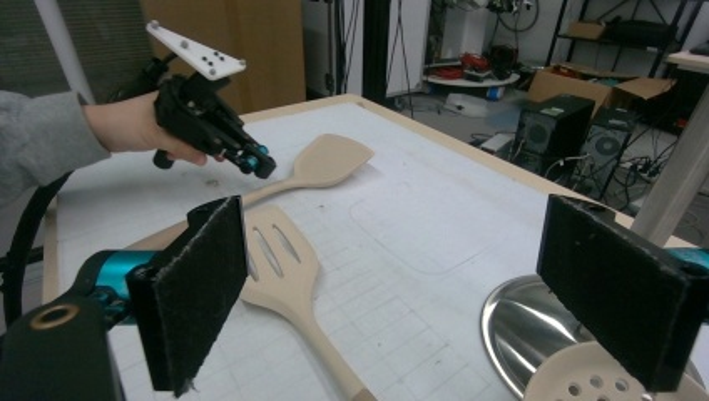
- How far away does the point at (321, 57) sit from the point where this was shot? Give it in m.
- 2.256 m
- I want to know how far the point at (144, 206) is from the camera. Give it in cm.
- 43.1 cm
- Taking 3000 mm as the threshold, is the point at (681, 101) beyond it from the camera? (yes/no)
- No
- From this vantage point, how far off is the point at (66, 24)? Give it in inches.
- 75.0 in
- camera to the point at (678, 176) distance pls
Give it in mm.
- 187 mm
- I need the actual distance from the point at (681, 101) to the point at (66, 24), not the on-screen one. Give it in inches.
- 138.1 in
